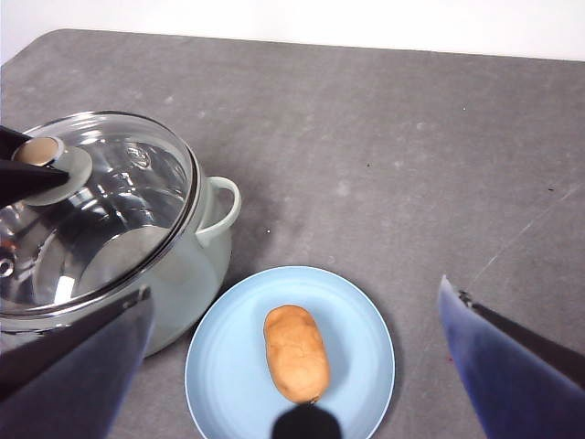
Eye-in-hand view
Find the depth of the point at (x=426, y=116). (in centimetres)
Maybe 61.9 cm.
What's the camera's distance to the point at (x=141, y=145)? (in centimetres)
Roughly 46.2 cm.
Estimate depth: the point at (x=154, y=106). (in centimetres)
The depth is 71.4 cm.
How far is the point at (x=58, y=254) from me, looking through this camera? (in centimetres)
It's about 47.0 cm away.
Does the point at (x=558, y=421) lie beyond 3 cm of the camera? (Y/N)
Y
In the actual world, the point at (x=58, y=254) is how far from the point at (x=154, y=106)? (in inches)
My estimate is 13.4 in.
